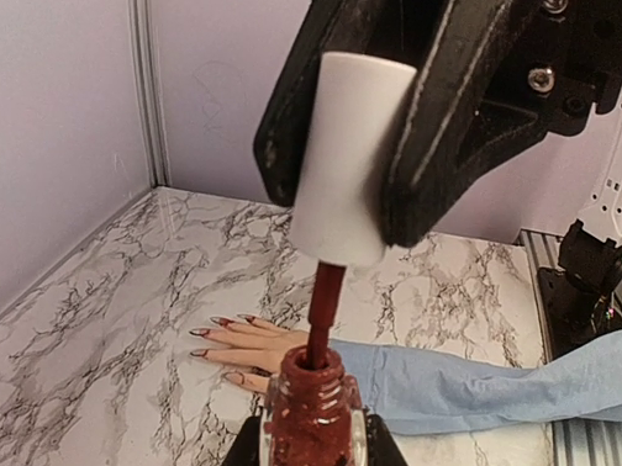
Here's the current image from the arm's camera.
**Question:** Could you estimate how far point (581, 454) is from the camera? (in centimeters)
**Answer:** It's roughly 32.8 cm from the lens.

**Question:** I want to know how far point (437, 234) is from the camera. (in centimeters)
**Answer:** 66.9 cm, roughly.

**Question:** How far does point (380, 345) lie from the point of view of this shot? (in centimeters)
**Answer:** I'd say 45.4 cm.

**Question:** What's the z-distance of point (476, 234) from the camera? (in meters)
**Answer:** That's 0.731 m.

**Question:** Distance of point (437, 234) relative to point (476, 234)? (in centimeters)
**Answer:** Best guess: 11.6 cm.

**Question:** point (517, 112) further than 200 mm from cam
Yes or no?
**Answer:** No

